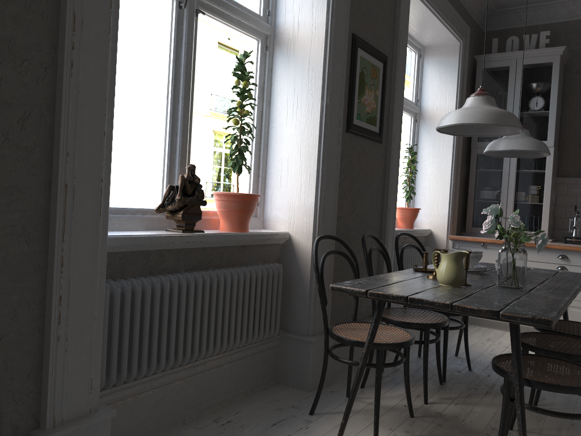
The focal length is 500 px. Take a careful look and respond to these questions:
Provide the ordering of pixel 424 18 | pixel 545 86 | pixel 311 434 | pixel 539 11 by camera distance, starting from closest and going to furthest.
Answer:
pixel 311 434, pixel 424 18, pixel 545 86, pixel 539 11

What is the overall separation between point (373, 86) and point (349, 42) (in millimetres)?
402

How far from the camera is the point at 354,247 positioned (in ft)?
11.0

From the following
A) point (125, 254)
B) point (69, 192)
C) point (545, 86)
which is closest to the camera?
point (69, 192)

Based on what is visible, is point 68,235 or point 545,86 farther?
point 545,86

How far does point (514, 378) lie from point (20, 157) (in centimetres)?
188

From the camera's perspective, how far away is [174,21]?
2.46 meters

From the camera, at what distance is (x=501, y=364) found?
215 centimetres

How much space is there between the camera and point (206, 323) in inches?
93.0

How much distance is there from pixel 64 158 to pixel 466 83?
14.5 ft

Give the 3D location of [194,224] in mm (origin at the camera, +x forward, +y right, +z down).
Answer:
(2421, -565, 31)

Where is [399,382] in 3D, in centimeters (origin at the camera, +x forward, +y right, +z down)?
(314, 55, 103)

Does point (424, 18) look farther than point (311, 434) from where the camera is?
Yes

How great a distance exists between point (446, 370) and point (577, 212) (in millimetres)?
2493

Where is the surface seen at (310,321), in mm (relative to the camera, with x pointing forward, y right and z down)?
(2918, -12, 598)

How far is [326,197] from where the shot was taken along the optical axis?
2.95 metres

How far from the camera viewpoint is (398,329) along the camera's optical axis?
2.66m

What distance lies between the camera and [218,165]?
7878 mm

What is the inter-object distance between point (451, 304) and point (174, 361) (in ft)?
4.04

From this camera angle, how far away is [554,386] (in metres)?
1.91

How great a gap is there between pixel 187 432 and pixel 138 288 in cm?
76

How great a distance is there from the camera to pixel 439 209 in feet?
16.6

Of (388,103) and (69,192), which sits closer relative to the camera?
(69,192)
